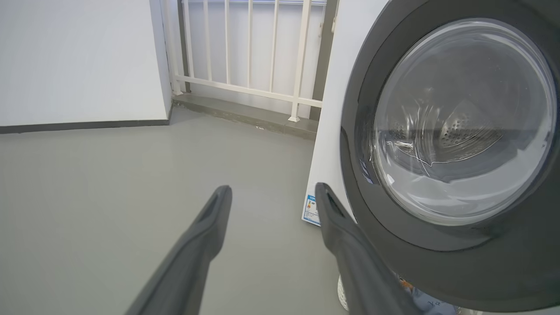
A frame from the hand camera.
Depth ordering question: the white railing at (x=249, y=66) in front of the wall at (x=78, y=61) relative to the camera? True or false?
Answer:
false
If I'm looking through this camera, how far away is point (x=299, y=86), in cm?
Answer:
roughly 133.6 cm
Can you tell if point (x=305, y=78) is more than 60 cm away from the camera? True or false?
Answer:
true
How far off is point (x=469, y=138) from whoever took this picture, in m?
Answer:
roughly 0.468 m
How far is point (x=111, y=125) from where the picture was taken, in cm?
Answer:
roughly 130.6 cm
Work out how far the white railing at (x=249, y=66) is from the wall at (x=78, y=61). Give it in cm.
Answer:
roughly 91.1 cm
